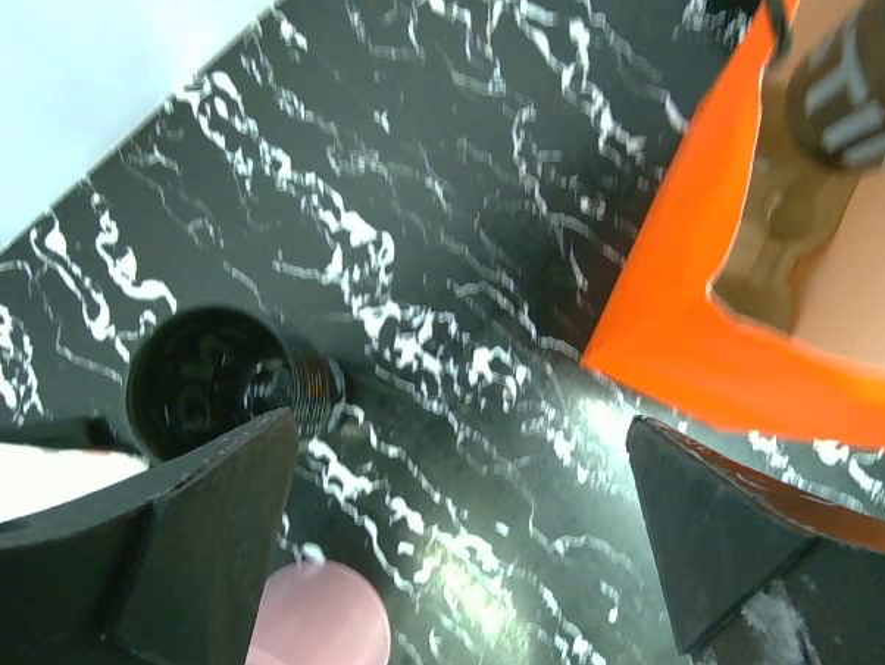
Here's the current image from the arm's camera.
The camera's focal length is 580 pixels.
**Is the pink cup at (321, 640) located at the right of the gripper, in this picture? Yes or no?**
No.

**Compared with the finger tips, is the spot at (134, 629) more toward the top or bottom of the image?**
Bottom.

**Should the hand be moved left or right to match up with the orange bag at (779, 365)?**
Right.

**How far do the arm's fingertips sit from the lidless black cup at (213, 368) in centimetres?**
24.5 cm.

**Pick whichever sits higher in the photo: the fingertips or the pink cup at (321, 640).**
The fingertips.

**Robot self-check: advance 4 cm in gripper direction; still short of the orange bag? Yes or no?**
No.

